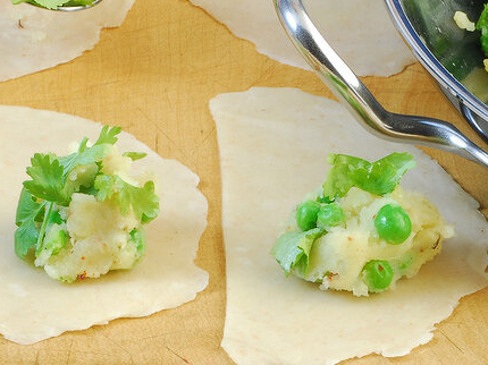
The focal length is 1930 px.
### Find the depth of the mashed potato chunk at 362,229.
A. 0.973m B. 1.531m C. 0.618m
C

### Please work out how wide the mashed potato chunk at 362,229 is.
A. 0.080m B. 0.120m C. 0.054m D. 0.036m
C

